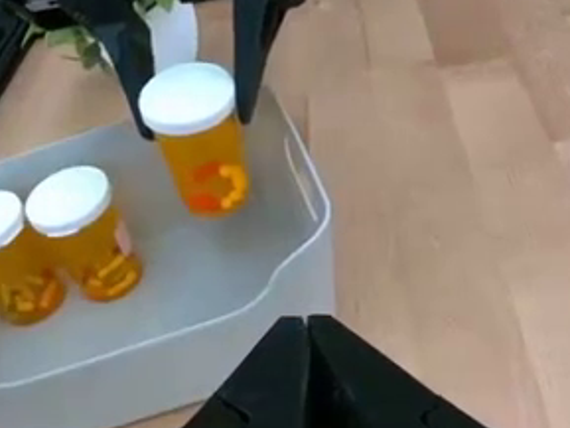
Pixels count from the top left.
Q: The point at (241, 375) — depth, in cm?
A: ~8.0 cm
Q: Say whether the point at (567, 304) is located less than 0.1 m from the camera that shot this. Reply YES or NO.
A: NO
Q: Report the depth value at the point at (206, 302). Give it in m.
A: ~0.335 m
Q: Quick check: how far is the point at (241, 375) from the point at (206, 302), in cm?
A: ~25.9 cm
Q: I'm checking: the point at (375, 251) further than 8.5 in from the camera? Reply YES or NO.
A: YES
